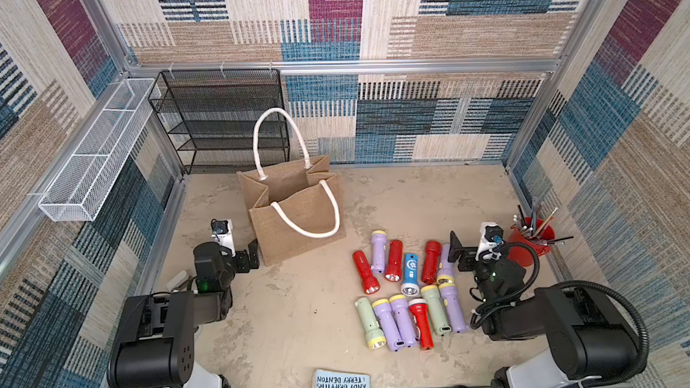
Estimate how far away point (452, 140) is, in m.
1.207
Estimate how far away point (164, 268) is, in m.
1.004
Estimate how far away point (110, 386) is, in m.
0.444
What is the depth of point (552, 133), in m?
1.039
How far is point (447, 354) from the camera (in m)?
0.834
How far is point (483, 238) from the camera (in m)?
0.790
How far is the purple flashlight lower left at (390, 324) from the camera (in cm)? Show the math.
True span: about 12.8 cm
Opposite edges: (379, 299), (400, 350)
Apparent span = sqrt((400 - 379)^2 + (350 - 299)^2) = 55 px
Focal length: about 350 px
Depth = focal length * true span / apparent span = 350 * 12.8 / 55 = 81.5 cm
